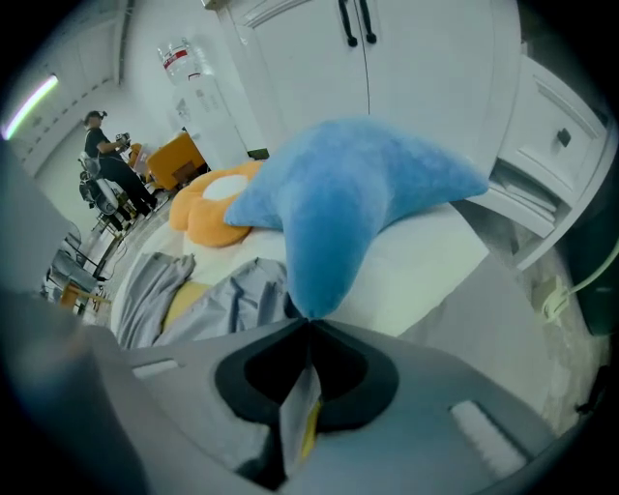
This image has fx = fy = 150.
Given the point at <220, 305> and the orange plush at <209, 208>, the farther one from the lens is the orange plush at <209, 208>.
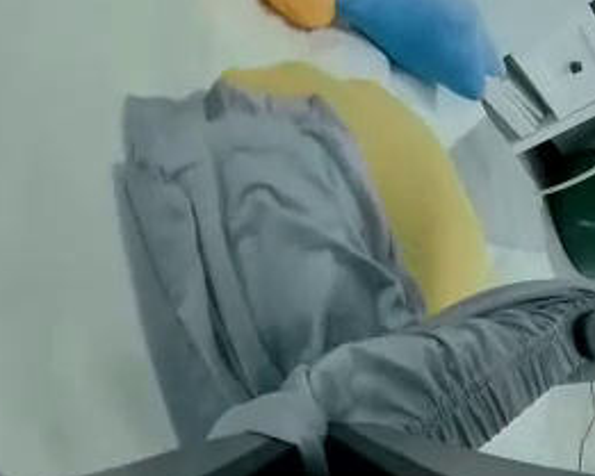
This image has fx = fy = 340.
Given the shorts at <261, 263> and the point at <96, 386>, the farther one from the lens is the shorts at <261, 263>.
